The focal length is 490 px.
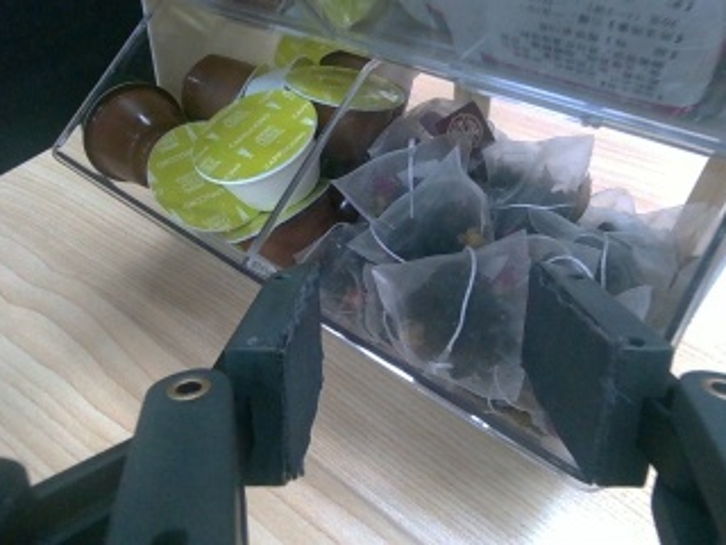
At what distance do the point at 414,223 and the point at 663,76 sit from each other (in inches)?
3.68

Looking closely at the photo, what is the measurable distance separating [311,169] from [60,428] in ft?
0.54

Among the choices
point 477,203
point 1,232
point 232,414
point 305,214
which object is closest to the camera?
point 232,414

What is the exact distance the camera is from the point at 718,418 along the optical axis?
5.9 centimetres

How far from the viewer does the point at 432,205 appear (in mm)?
184

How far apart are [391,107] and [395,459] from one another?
14.7 cm

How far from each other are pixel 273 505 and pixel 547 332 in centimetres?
14.7

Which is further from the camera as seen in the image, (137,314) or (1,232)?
(1,232)

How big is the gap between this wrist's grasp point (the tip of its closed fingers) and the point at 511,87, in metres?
0.07

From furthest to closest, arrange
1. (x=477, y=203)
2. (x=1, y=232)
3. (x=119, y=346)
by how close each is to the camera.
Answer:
(x=1, y=232), (x=119, y=346), (x=477, y=203)

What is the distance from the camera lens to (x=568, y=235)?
0.17m

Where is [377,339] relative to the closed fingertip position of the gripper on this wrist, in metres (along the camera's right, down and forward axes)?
(-0.009, 0.014, 0.042)

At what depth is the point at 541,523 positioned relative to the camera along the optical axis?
0.18 m

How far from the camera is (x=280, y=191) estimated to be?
0.625 feet

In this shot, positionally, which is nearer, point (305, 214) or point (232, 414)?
point (232, 414)

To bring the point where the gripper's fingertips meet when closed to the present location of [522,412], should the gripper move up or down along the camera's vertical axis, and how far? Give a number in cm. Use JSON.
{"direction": "down", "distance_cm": 3.4}

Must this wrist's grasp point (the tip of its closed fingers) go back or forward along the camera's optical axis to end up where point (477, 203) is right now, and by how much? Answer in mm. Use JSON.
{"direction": "forward", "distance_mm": 70}

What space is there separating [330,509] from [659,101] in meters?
0.17

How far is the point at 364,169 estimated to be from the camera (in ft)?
0.64

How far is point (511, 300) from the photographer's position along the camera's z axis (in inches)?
6.22

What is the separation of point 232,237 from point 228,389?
0.14m

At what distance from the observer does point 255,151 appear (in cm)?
19.2

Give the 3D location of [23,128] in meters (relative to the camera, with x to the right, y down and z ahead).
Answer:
(-0.640, -0.273, 0.952)

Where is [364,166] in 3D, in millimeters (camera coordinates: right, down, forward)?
(1, -42, 194)

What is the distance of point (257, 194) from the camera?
18.9cm

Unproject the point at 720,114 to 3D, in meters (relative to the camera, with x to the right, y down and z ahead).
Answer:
(0.082, -0.036, 0.109)

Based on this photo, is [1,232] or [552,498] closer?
[552,498]
